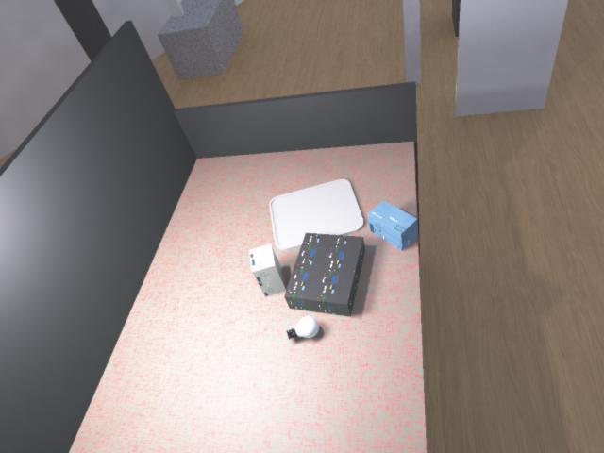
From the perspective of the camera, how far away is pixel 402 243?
3.959ft

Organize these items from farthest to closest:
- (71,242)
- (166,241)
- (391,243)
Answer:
(166,241) > (391,243) > (71,242)

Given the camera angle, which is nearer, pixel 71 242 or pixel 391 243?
pixel 71 242

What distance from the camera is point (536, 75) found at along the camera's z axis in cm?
233.4

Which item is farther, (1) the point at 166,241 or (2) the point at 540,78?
(2) the point at 540,78

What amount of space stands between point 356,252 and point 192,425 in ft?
1.930

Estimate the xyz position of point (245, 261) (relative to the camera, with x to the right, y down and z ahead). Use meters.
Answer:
(-0.170, 0.107, 1.327)

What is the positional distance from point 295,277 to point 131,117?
706 millimetres

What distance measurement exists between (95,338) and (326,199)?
778 mm

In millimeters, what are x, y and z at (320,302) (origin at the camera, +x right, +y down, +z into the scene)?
(47, 193, 1113)

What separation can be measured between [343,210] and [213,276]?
446mm

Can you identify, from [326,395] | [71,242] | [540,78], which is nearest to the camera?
[326,395]

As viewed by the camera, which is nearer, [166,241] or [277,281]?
[277,281]

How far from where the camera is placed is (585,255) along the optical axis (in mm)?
1833

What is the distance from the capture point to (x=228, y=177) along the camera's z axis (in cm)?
161.0

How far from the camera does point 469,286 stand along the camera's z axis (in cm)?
185.3

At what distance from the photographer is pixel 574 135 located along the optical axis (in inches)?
90.38

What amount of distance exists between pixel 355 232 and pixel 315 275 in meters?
0.221

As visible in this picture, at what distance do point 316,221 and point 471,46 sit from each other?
152.7 cm

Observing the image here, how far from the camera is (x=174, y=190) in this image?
155.5 centimetres

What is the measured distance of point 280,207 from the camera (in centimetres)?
144.6

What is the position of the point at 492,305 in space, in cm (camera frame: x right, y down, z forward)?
(77.1, 32.0, 177.6)

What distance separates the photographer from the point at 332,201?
141.2cm
